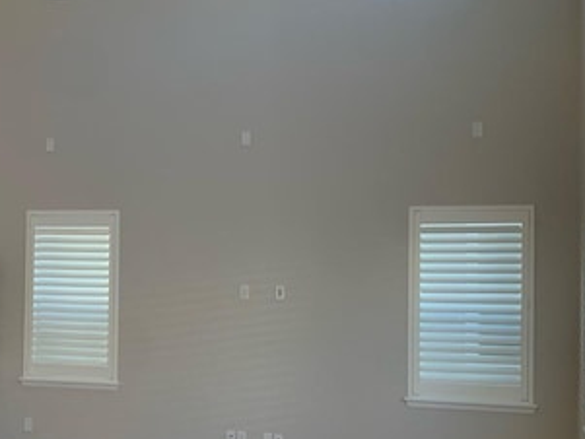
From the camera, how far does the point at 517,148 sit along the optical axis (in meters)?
6.53

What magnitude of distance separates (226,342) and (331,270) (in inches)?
40.3

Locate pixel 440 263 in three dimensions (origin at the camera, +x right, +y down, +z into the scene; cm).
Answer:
(108, 33, 655)

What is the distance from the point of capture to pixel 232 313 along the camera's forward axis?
6847 millimetres

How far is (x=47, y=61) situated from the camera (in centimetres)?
734

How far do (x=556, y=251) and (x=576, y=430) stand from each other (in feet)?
4.19

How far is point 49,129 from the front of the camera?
729 cm

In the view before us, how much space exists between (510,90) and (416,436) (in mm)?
2651

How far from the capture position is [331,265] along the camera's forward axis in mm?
6712

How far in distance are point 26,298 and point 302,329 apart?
2431 millimetres

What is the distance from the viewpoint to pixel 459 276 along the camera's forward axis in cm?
651

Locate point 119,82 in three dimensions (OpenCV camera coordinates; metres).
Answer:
(-1.47, -1.16, 7.20)

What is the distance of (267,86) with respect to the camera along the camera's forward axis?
6952mm

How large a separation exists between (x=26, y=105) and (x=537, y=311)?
14.8ft

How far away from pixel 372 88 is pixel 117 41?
86.4 inches

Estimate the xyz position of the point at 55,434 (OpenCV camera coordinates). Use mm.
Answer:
(-2036, 1847, 7067)

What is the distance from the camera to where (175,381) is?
688 centimetres

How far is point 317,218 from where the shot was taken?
678 cm
